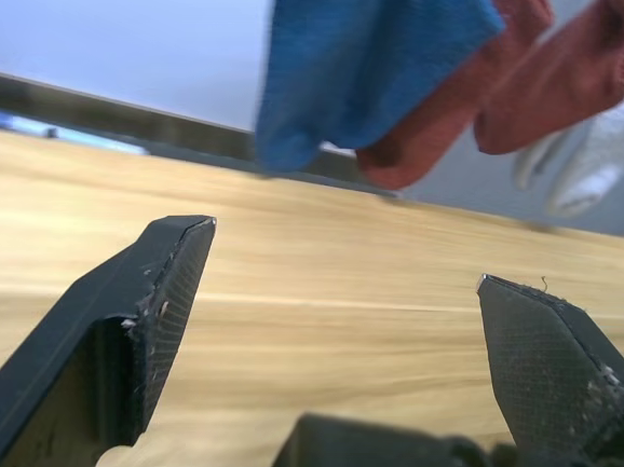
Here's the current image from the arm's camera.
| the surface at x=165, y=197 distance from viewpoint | 28.0 cm |
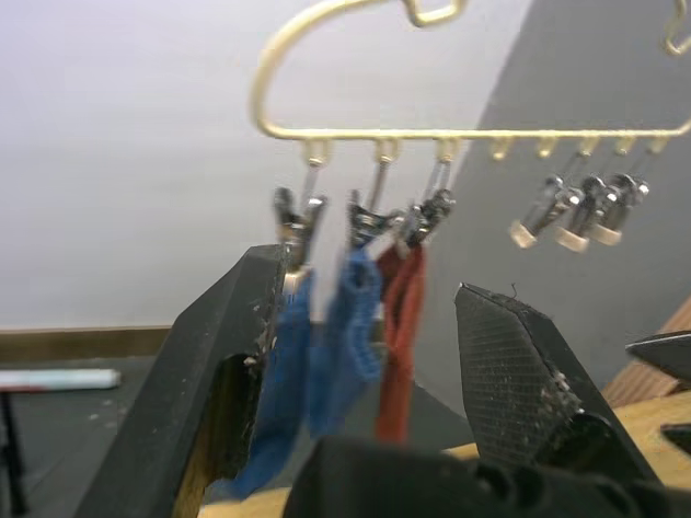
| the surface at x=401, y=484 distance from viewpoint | 4.9 cm |
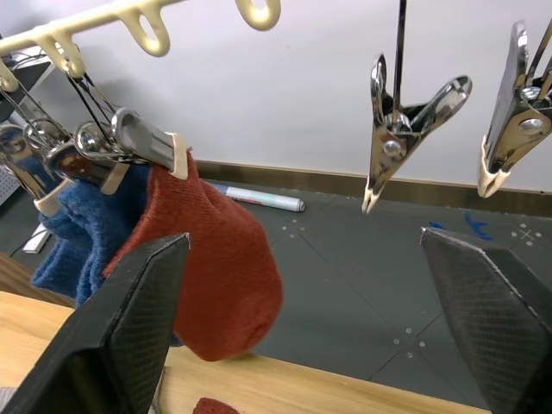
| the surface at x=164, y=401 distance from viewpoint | 26.9 cm |
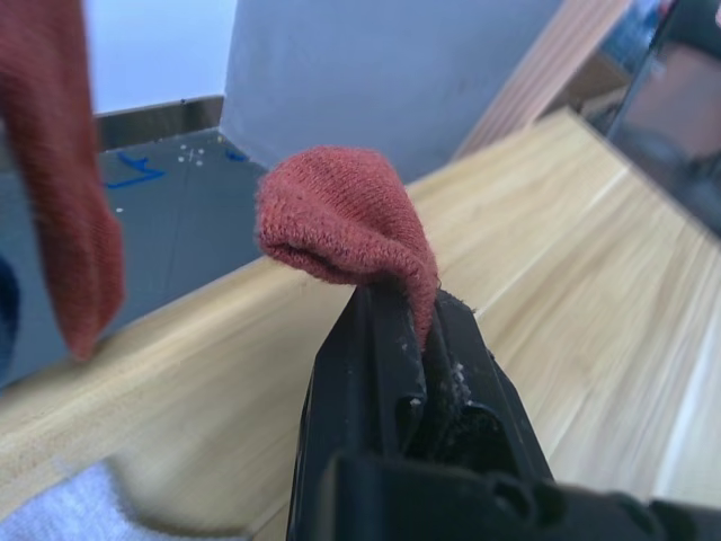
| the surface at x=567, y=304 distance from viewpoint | 27.2 cm |
